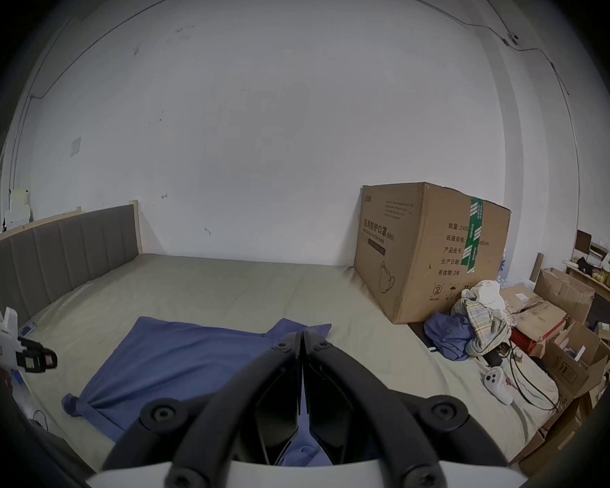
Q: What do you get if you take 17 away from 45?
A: Taking 17 away from 45 leaves 28.
Q: Depth of point column 266, row 300 minus depth of point column 342, row 418? [inches] Just the number.
A: 26.6
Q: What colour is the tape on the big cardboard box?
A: The tape on the big box is green with white markings.
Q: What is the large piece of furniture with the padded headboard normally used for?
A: Sleeping or resting on
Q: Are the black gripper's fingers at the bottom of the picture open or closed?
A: The gripper looks closed, with its fingertips together.
